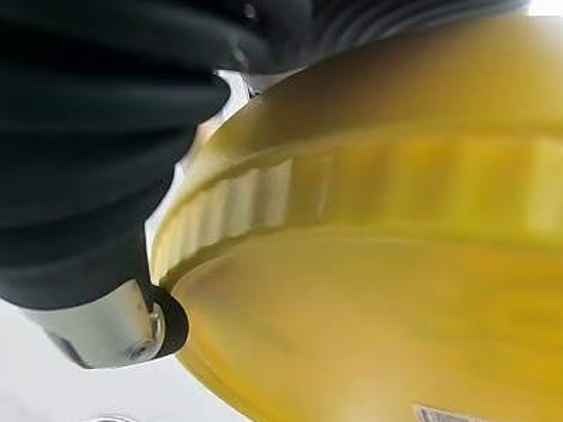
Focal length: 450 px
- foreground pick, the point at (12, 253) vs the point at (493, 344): the point at (12, 253)
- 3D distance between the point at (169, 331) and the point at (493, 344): 9.4 cm
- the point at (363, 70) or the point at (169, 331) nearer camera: the point at (363, 70)
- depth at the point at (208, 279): 12.2 cm
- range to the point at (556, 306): 11.8 cm
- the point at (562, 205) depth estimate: 5.0 cm
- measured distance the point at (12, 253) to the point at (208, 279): 6.2 cm
